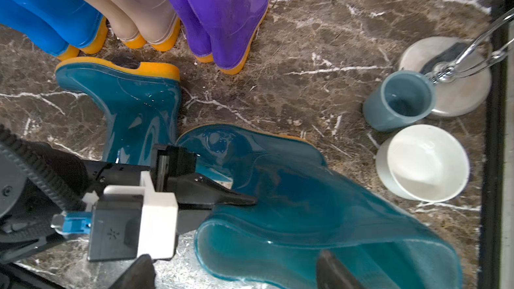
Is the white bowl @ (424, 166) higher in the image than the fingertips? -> yes
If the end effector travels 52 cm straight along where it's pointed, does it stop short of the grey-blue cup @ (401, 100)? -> no
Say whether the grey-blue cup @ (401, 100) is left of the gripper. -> no
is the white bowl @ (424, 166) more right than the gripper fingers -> yes
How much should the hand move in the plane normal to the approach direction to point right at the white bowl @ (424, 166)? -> right by 31.2 cm; down by 11.1 cm
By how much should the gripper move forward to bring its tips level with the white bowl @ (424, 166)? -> 24.6 cm
